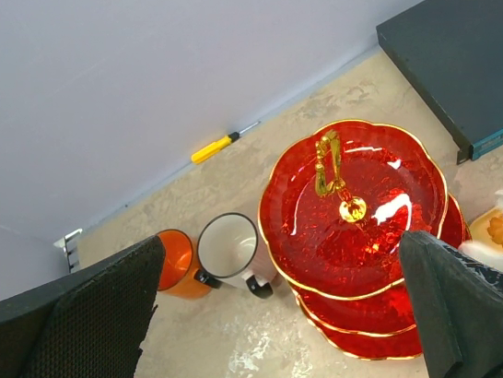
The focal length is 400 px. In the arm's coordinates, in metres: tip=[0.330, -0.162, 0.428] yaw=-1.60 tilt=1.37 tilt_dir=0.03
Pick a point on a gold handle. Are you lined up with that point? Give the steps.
Gold handle: at (353, 207)
Going straight down, the gripper lands at: (392, 351)
Offset right in the picture ≈ -0.004 m
Offset up in the picture ≈ 0.094 m
Picture right, in the arm's axes = (cos(yaw), sin(yaw)) = (cos(-1.60), sin(-1.60)) = (-0.029, -1.000)
Picture up, in the arm's axes = (-sin(yaw), cos(yaw)) = (1.000, -0.029)
Move = offset right × picture right + offset up × picture up = -0.004 × (-0.029, -1.000) + 0.094 × (1.000, -0.029) = (0.094, 0.001) m
Goal = tip + move = (0.330, -0.162) + (0.094, 0.001) = (0.424, -0.161) m
Length of the move = √(0.094² + 0.001²) = 0.094 m
Lined up (within 0.02 m)? 0.094 ≥ 0.02, so no
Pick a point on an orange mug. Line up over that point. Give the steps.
Orange mug: at (180, 284)
Going straight down, the gripper lands at: (392, 351)
Offset right in the picture ≈ -0.269 m
Offset up in the picture ≈ 0.087 m
Picture right, in the arm's axes = (cos(yaw), sin(yaw)) = (cos(-1.60), sin(-1.60)) = (-0.029, -1.000)
Picture up, in the arm's axes = (-sin(yaw), cos(yaw)) = (1.000, -0.029)
Move = offset right × picture right + offset up × picture up = -0.269 × (-0.029, -1.000) + 0.087 × (1.000, -0.029) = (0.095, 0.266) m
Goal = tip + move = (0.330, -0.162) + (0.095, 0.266) = (0.425, 0.104) m
Length of the move = √(0.095² + 0.266²) = 0.282 m
Lined up before moving (within 0.02 m)? 0.282 ≥ 0.02, so no
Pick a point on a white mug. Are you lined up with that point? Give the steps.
White mug: at (233, 255)
Going straight down, the gripper lands at: (392, 351)
Offset right in the picture ≈ -0.206 m
Offset up in the picture ≈ 0.129 m
Picture right, in the arm's axes = (cos(yaw), sin(yaw)) = (cos(-1.60), sin(-1.60)) = (-0.029, -1.000)
Picture up, in the arm's axes = (-sin(yaw), cos(yaw)) = (1.000, -0.029)
Move = offset right × picture right + offset up × picture up = -0.206 × (-0.029, -1.000) + 0.129 × (1.000, -0.029) = (0.135, 0.202) m
Goal = tip + move = (0.330, -0.162) + (0.135, 0.202) = (0.465, 0.040) m
Length of the move = √(0.135² + 0.202²) = 0.243 m
Lined up (within 0.02 m)? 0.243 ≥ 0.02, so no
